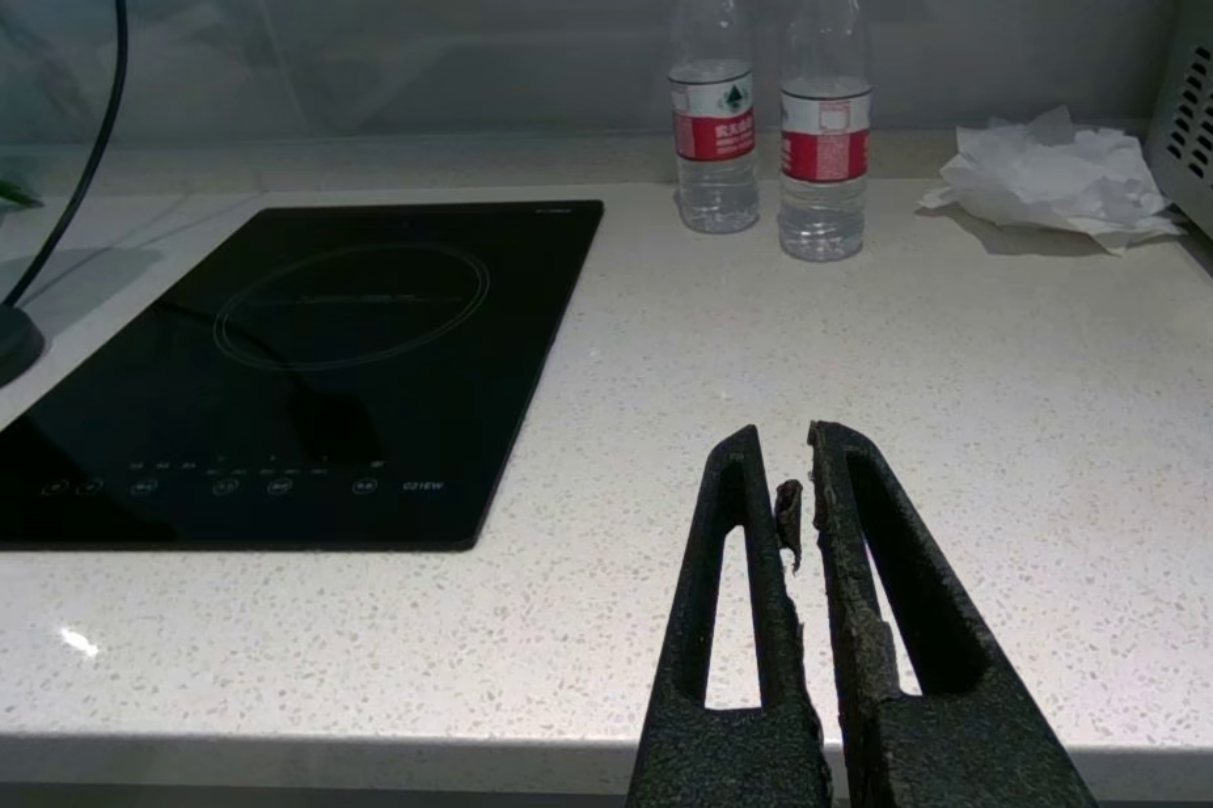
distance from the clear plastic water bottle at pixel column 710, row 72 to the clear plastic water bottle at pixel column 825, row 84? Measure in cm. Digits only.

9.5

